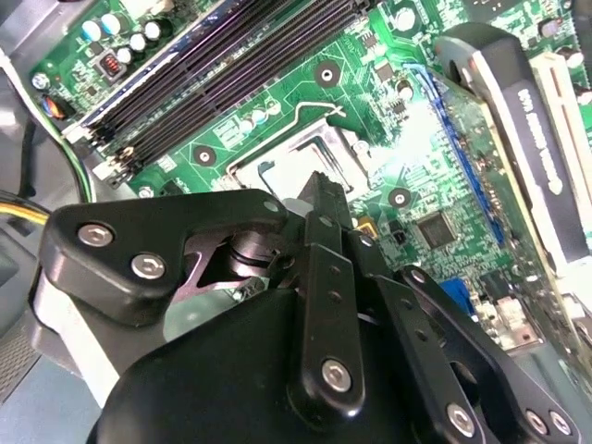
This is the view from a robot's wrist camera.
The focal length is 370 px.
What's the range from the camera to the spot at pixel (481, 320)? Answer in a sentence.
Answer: Its depth is about 8.3 inches.
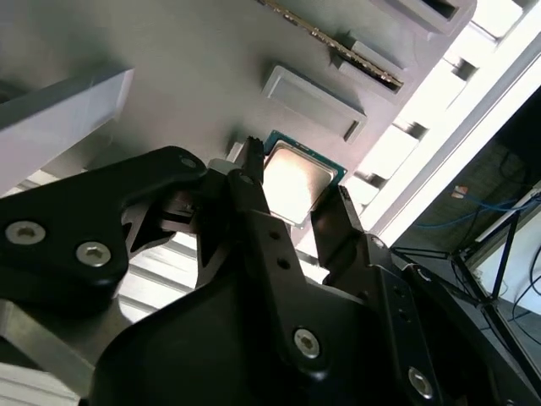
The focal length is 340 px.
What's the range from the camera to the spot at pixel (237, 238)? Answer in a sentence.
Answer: Its depth is about 3.6 inches.
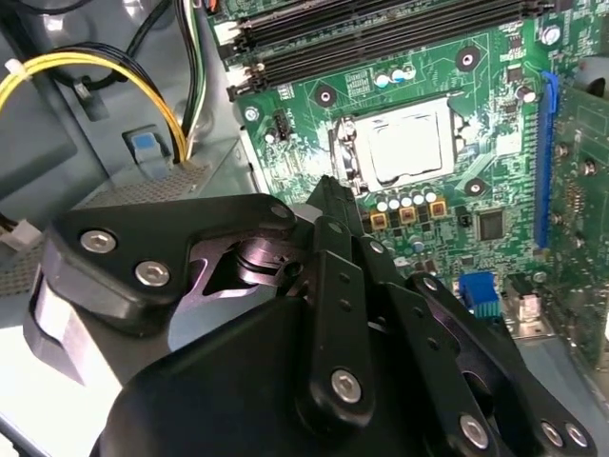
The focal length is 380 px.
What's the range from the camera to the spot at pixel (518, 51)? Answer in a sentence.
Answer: Its depth is about 7.4 inches.
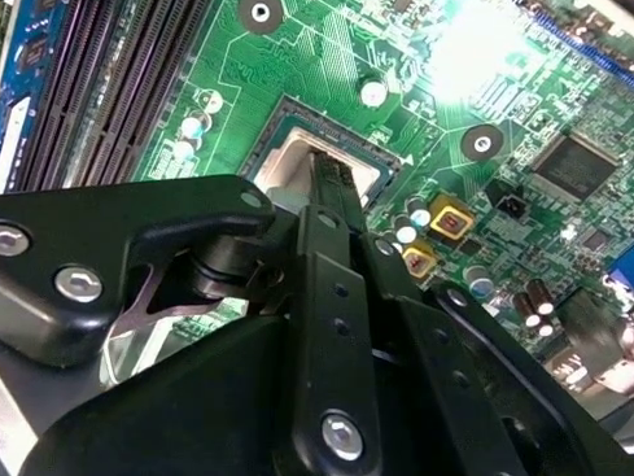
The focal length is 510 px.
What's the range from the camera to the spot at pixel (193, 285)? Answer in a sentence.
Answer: Its depth is about 4.3 inches.
